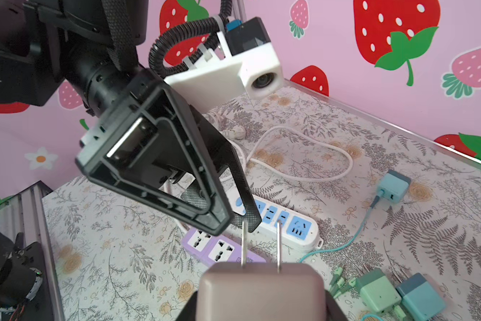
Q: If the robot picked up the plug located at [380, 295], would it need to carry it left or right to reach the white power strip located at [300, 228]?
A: Left.
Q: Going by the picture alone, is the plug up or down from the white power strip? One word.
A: Down.
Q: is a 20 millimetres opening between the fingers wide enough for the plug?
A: No.
